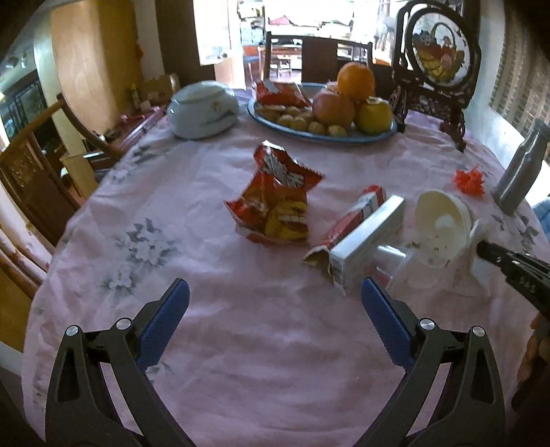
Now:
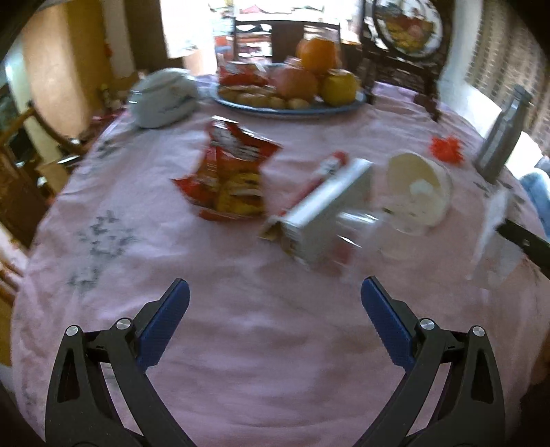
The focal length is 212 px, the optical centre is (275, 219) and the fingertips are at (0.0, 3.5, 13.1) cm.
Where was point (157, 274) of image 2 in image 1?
[199, 288]
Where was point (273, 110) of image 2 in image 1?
[312, 135]
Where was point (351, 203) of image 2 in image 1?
[385, 237]
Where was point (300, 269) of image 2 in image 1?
[337, 293]
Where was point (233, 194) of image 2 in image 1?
[281, 220]
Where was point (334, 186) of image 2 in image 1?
[371, 221]
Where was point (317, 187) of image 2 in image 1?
[355, 220]
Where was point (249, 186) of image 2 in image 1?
[295, 213]
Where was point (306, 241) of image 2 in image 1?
[346, 270]
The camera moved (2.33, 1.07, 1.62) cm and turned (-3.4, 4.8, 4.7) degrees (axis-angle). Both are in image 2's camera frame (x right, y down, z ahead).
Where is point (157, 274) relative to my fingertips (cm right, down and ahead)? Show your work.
Same point in image 1: (199, 288)
Lens distortion: too large to triangulate
Depth: about 15.1 cm
Right of the camera: about -9.7 cm
Down from the camera: about 4.5 cm
Offset = (right, down, depth) - fingertips = (-9.7, 4.5, 15.1) - (0.0, 3.5, 13.1) = (-9.7, 1.0, 2.0) cm
Between the fingers? no
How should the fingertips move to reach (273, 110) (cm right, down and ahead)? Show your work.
Same point in image 1: (312, 135)
Lens distortion: too large to triangulate
Depth: about 28.2 cm
Right of the camera: about -0.4 cm
Down from the camera: about -16.0 cm
Offset = (right, down, depth) - fingertips = (-0.4, -16.0, 28.2) - (0.0, 3.5, 13.1) = (-0.4, -19.5, 15.1) cm
Between the fingers? no
